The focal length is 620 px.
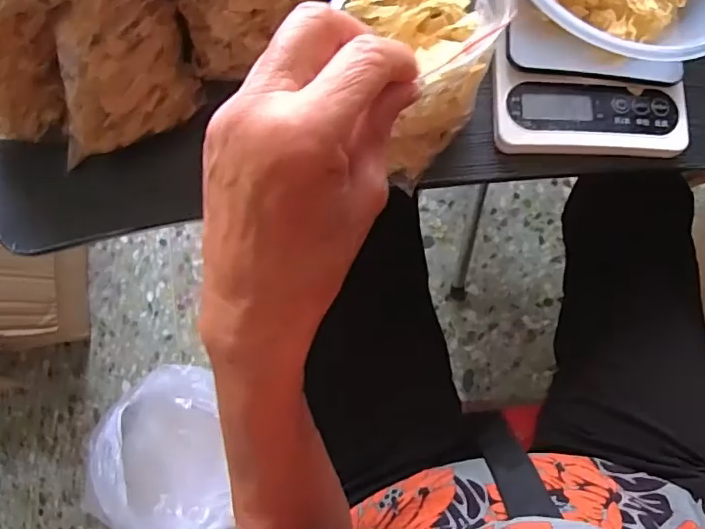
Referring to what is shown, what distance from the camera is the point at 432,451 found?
17.25 inches

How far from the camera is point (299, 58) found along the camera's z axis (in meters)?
0.22

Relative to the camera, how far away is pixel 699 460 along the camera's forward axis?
411 millimetres

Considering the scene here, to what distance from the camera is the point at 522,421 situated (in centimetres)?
52.7

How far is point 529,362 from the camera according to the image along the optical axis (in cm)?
88.8

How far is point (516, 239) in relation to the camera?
90.9 cm

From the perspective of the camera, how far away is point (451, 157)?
0.41 meters

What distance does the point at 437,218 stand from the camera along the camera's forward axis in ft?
3.01
